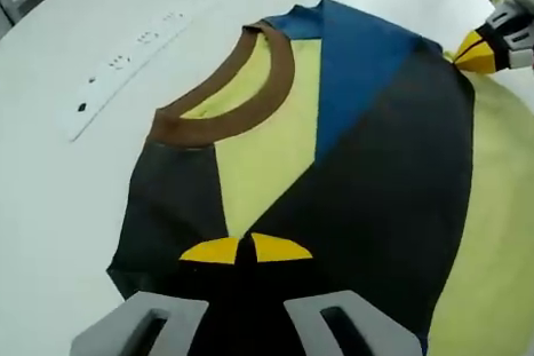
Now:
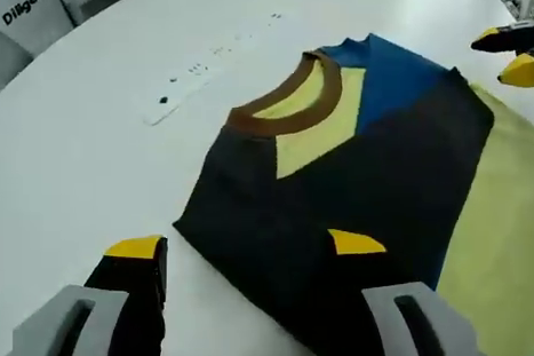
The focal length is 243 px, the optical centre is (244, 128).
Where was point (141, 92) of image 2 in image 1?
[62, 100]
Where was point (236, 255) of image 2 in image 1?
hidden
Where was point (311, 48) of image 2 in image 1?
[253, 21]
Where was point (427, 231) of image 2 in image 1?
[419, 240]
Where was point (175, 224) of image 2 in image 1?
[109, 271]
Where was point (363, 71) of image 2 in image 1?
[318, 42]
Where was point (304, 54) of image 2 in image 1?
[245, 28]
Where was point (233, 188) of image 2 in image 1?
[169, 218]
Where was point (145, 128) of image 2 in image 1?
[66, 146]
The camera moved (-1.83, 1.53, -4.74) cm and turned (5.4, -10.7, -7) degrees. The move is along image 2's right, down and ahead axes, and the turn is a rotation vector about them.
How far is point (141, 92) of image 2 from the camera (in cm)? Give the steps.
Match in image 1: (62, 100)
Lens distortion: too large to triangulate
Depth ≈ 28.1 cm
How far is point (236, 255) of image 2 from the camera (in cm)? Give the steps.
Match in image 1: hidden, so can't triangulate
Depth ≈ 14.4 cm
